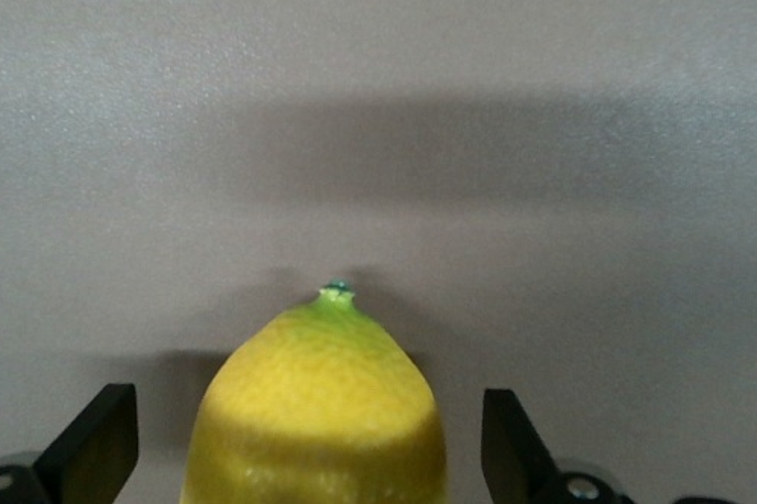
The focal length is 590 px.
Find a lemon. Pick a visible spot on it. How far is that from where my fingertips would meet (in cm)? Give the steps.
Where the fingertips would meet: pixel (310, 417), depth ≈ 16.4 cm
Lemon: pixel (317, 454), depth ≈ 11.5 cm
Ahead = object depth − fingertip depth = 11.5 − 16.4 = -4.9 cm
Right of the fingertips ≈ 0.4 cm
Down from the fingertips ≈ -1.1 cm
Distance = √(ahead² + right² + down²) = √((-4.9)² + 0.4² + (-1.1)²) = 5.0 cm
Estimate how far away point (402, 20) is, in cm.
15.8
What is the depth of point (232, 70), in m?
0.159
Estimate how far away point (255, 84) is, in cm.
15.9
